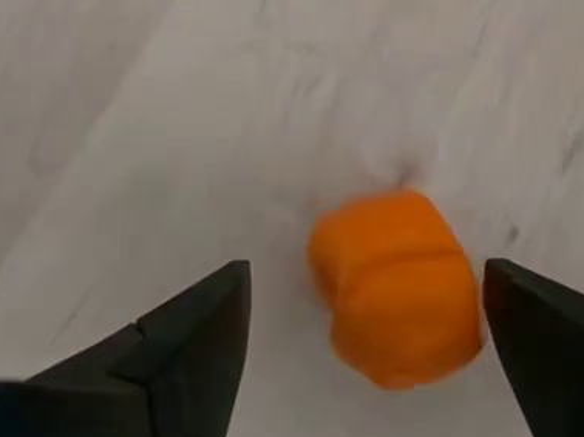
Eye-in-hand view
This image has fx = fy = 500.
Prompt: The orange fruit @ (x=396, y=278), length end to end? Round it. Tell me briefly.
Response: Roughly 4 centimetres.

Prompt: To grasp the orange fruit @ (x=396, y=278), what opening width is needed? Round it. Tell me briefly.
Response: 3 centimetres wide.

